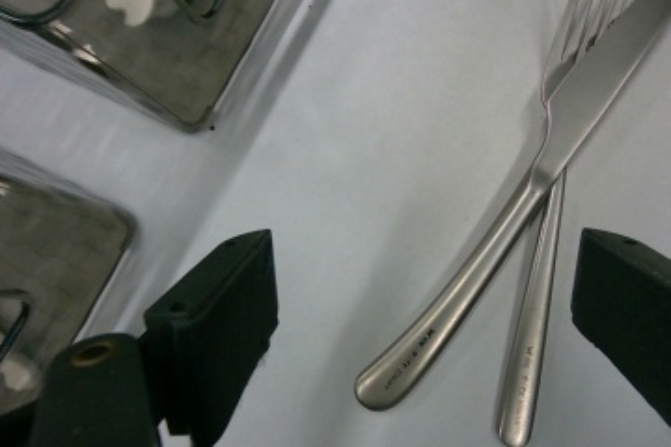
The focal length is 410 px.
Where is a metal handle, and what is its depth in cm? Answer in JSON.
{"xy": [388, 377], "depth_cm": 15.7}
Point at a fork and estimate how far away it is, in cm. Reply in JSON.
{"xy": [515, 419], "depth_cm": 15.4}
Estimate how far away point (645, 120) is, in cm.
17.0
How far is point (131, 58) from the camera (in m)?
0.127
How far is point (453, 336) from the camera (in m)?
0.160
